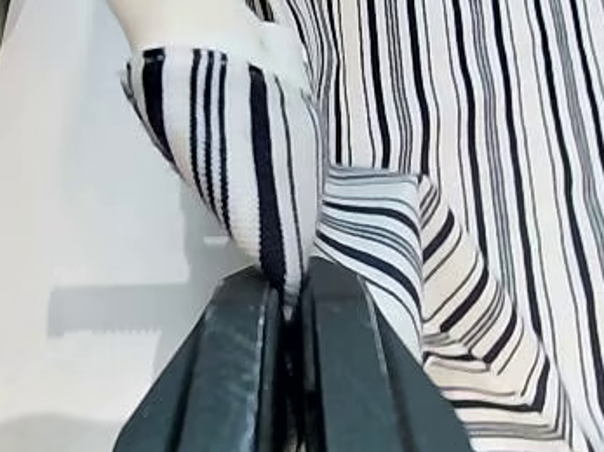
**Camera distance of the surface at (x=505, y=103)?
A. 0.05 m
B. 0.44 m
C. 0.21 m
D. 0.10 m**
C. 0.21 m

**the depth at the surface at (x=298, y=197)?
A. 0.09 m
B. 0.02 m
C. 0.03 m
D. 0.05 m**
A. 0.09 m

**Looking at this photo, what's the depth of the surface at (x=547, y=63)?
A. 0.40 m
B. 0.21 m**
B. 0.21 m

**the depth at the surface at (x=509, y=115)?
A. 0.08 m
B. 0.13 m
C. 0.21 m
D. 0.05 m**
C. 0.21 m

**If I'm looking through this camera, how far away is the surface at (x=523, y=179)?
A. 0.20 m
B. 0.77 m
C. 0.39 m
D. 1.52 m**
A. 0.20 m

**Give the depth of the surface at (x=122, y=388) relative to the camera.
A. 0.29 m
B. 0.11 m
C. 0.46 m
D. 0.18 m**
D. 0.18 m

